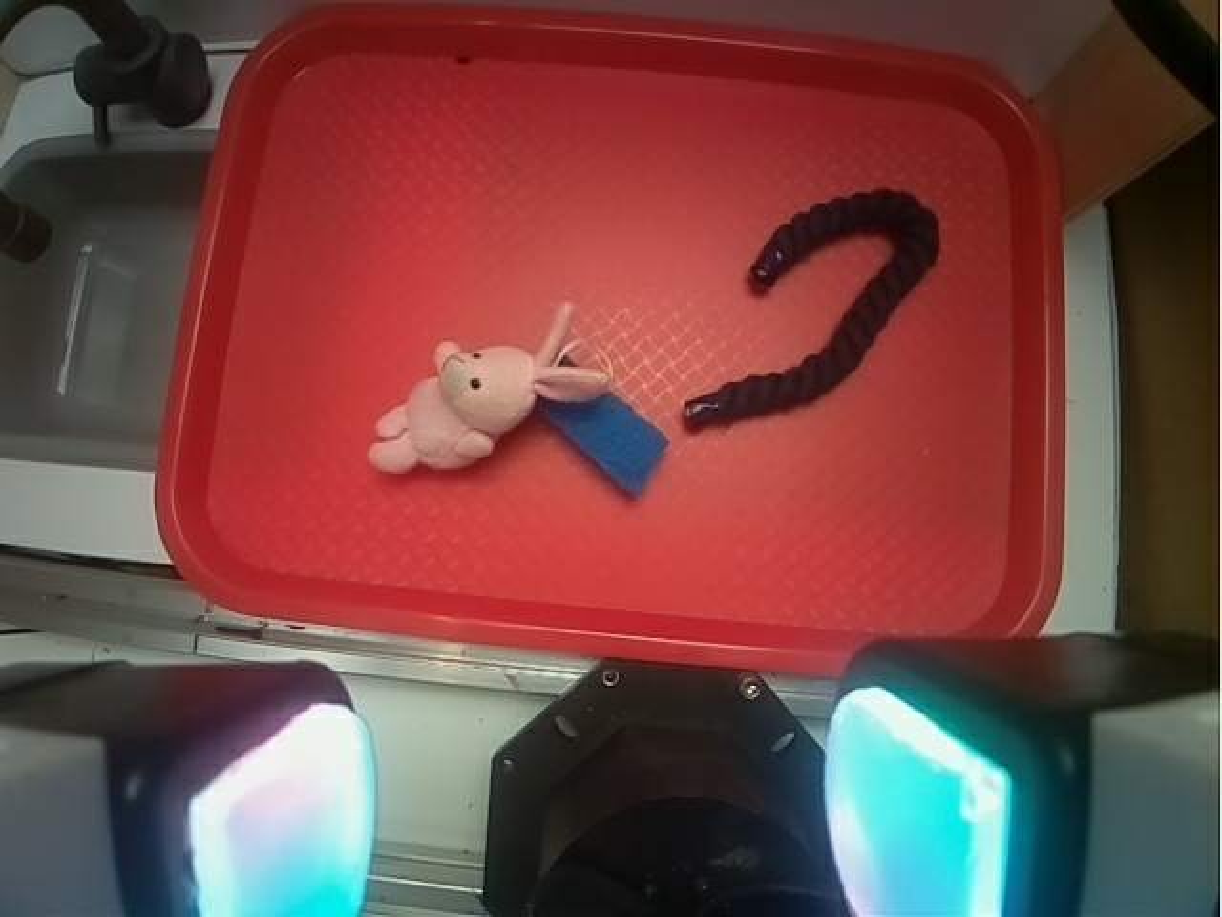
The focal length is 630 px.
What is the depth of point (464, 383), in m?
0.248
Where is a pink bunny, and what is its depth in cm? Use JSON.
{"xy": [482, 392], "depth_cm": 24.9}
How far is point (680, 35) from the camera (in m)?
0.300
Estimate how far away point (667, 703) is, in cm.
27.0
